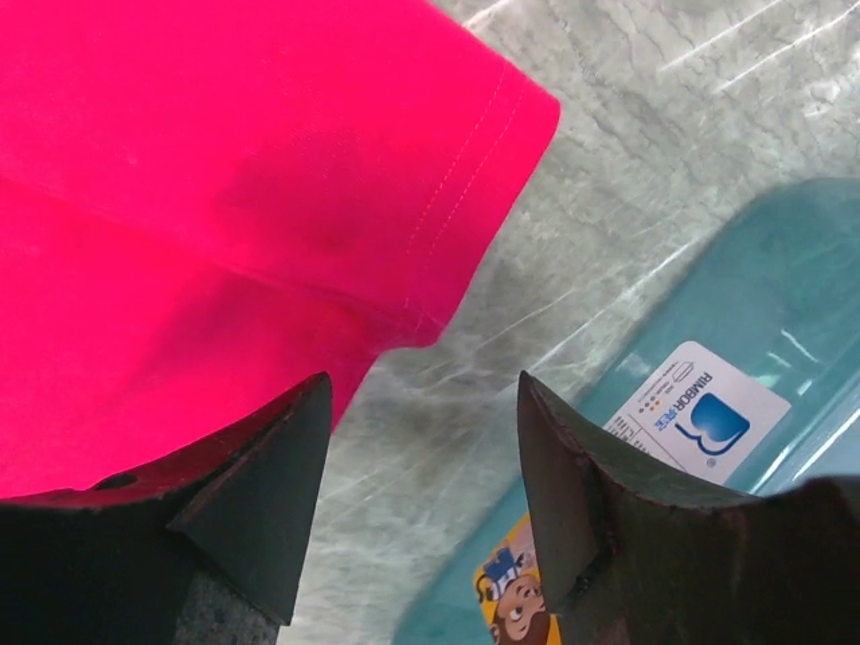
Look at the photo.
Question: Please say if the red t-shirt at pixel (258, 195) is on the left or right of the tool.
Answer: left

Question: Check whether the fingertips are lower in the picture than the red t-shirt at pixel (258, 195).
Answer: yes

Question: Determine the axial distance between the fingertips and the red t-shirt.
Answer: 1.9 centimetres

